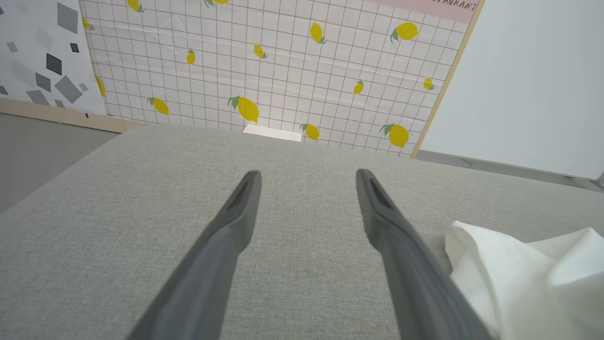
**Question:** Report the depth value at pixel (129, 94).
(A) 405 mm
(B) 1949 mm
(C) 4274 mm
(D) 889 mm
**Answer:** (D) 889 mm

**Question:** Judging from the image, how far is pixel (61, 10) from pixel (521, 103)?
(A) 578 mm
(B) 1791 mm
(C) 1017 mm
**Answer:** (B) 1791 mm

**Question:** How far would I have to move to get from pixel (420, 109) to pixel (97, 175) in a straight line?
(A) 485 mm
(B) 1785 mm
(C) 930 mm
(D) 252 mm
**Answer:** (C) 930 mm

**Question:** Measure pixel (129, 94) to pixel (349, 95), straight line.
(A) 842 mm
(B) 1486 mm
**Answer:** (A) 842 mm

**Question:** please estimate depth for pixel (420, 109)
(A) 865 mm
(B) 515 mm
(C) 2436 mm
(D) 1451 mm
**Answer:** (A) 865 mm

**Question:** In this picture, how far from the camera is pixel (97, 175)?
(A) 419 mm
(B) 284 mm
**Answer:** (B) 284 mm

